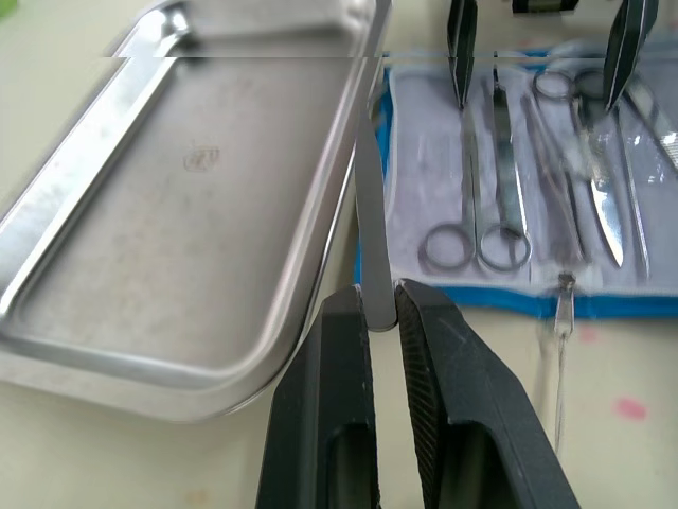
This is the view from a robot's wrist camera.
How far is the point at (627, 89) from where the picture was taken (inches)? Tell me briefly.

The point at (627, 89) appears at a camera distance of 8.4 inches.

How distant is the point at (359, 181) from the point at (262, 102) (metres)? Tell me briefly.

The distance from the point at (262, 102) to the point at (359, 181) is 0.184 metres.

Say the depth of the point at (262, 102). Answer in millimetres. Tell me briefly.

In camera coordinates, the point at (262, 102) has a depth of 282 millimetres.

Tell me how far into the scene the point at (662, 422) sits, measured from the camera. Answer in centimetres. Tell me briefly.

The point at (662, 422) lies at roughly 14.2 centimetres from the camera.

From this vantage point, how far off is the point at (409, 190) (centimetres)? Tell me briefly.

The distance from the camera to the point at (409, 190) is 20.7 centimetres.

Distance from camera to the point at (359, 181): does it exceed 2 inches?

yes

